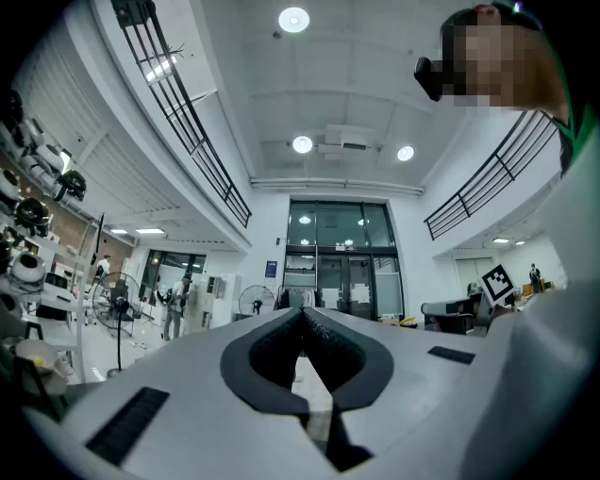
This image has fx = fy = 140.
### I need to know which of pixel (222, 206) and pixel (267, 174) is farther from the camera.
pixel (267, 174)

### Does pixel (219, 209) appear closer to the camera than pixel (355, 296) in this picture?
yes

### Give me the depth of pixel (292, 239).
465 cm

